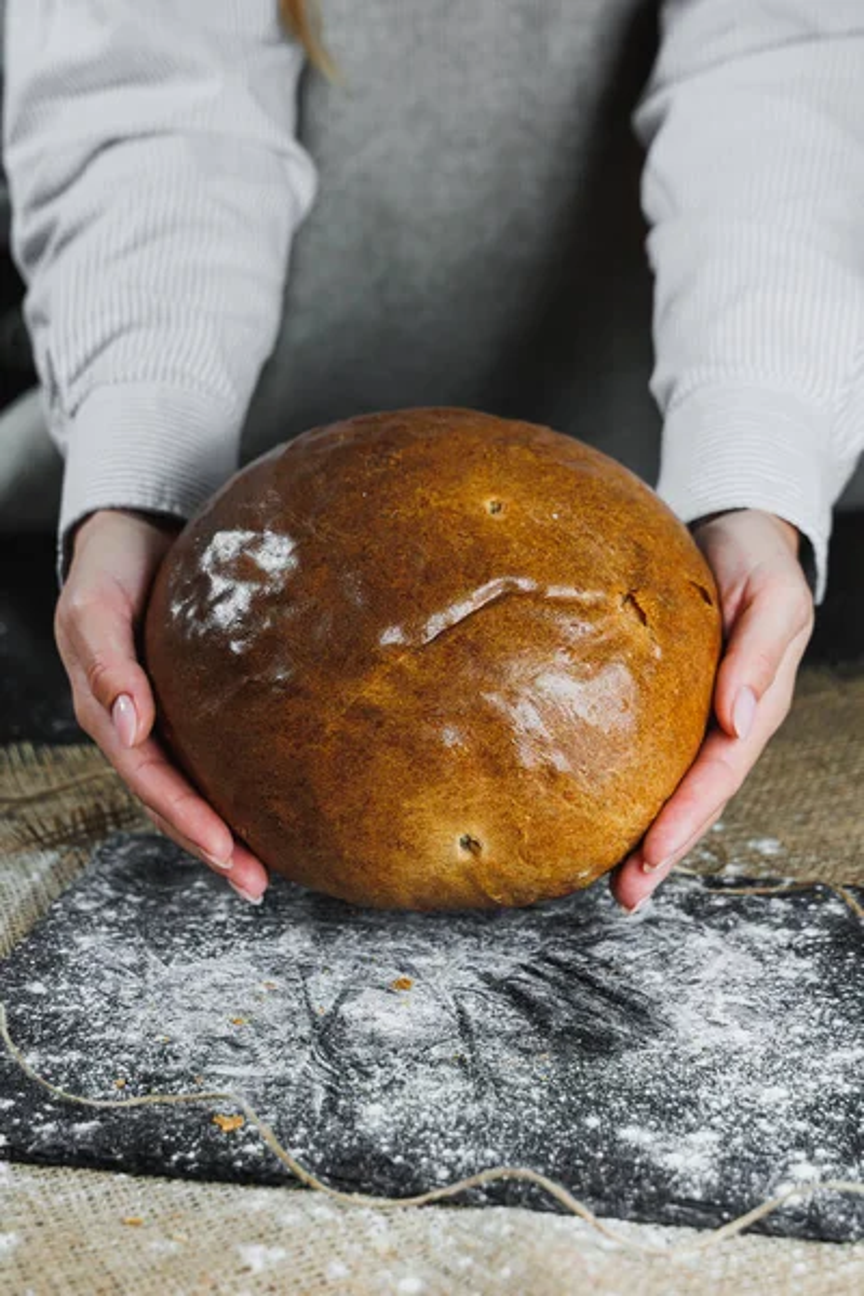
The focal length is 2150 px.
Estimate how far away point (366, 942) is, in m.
0.956
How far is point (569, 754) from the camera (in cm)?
86.7
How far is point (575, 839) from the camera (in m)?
0.879
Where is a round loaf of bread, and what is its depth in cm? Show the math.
Location: (435, 659)
Endpoints: (145, 646), (716, 668)
Apparent size = sqrt((716 - 145)^2 + (668 - 646)^2) = 571 px
Physical size ≈ 23.5 cm
Depth = focal length * physical size / apparent size = 2150 * 23.5 / 571 = 88.5 cm
